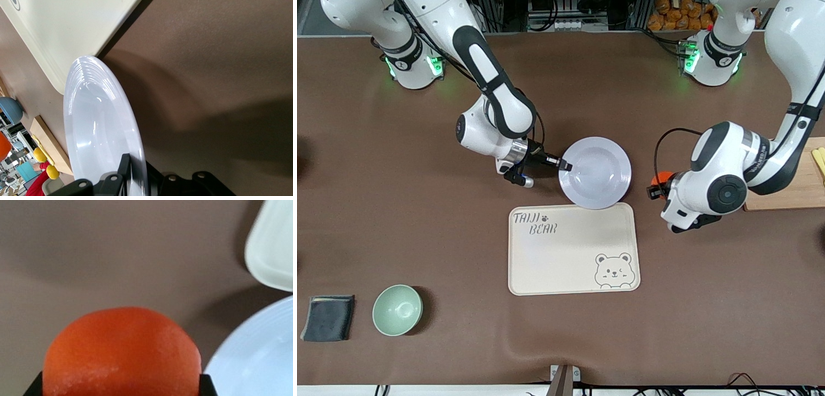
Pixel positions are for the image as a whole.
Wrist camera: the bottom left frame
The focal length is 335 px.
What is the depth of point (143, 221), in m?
0.255
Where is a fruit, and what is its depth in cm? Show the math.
Pixel: (123, 387)
Endpoints: (43, 390), (198, 390)
Span in the image = 198 - 43 = 155 px
Real span ≈ 6.1 cm
Depth = focal length * real span / span in the image = 335 * 6.1 / 155 = 13.2 cm
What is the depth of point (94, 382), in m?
0.122
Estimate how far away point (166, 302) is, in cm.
29.3
